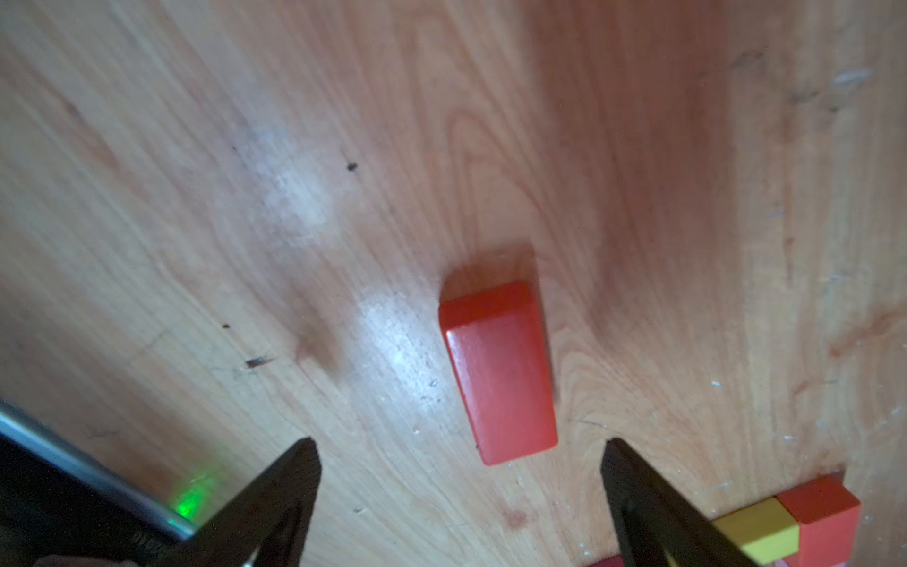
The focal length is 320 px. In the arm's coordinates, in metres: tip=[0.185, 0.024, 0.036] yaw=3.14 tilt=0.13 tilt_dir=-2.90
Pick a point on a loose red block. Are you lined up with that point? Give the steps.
Loose red block: at (500, 373)
Going straight down, the gripper lands at: (450, 392)
Gap right in the picture: about 0.015 m
Gap up in the picture: about 0.019 m
Picture right, in the arm's axes = (cos(yaw), sin(yaw)) = (cos(3.14), sin(3.14)) = (-1.000, 0.002)
Picture up, in the arm's axes = (-sin(yaw), cos(yaw)) = (-0.002, -1.000)
Move = gap right * picture right + gap up * picture up = 0.015 * (-1.000, 0.002) + 0.019 * (-0.002, -1.000) = (-0.015, -0.019) m
Target = tip + move = (0.185, 0.024) + (-0.015, -0.019) = (0.170, 0.005) m
Length of the move = sqrt((-0.015)^2 + (-0.019)^2) = 0.024 m
Lined up (within 0.02 m)? 0.024 >= 0.02, so no
